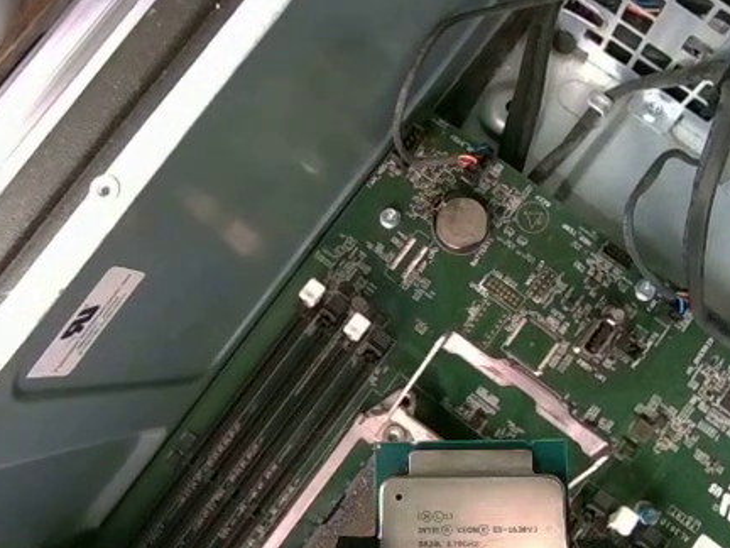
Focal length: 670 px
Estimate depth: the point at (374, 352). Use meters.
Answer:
0.241 m
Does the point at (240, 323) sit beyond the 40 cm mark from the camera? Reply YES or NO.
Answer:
NO
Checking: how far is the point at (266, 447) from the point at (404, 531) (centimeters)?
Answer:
11.9 cm
